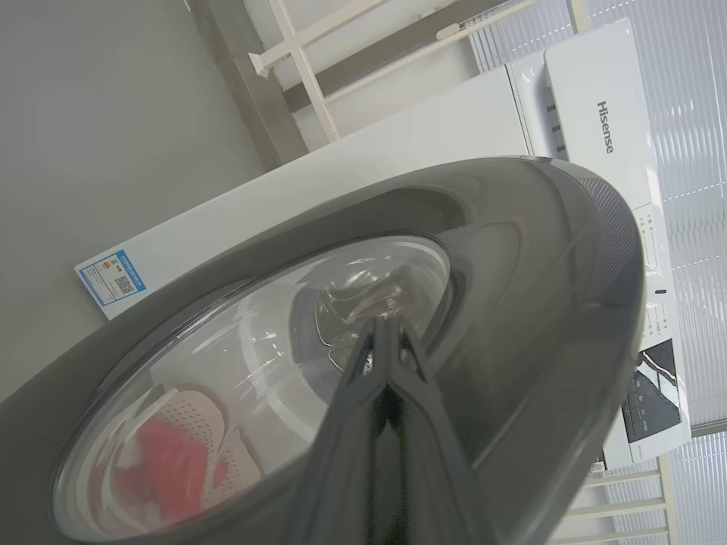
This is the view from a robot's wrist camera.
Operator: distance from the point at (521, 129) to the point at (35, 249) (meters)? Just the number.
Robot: 0.711
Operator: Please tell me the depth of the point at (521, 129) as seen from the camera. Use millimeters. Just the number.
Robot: 380
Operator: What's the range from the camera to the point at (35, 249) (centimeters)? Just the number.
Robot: 57.5
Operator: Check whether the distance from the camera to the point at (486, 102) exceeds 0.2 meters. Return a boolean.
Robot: True
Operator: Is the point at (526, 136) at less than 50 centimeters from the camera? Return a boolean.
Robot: True
